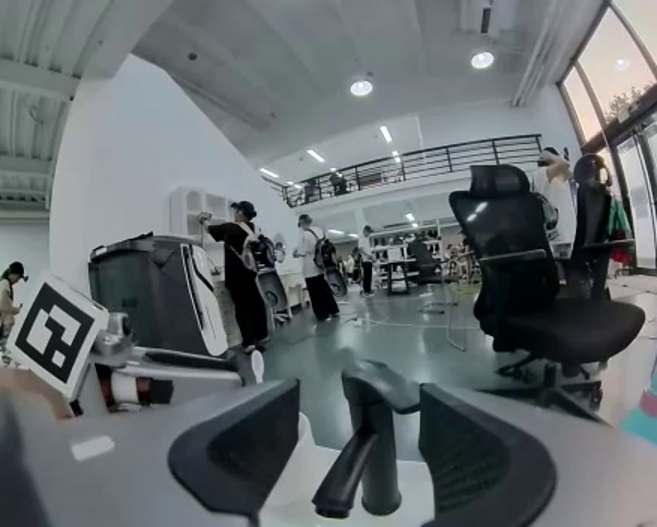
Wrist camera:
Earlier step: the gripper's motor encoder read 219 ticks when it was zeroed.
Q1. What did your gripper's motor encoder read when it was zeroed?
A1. It read 219 ticks.

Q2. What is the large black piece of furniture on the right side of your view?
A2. An office chair

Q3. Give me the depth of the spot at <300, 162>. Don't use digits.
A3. Twenty-two feet

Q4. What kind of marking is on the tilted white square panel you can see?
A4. A black-and-white blocky square marker

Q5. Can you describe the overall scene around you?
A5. You are in a large, bright indoor space with white walls, a grey floor and an upper level behind a black railing. Several people are standing around, some wearing backpacks, and there are office chairs and equipment about. Tall windows let in light on one side, and gripper parts fill the foreground.

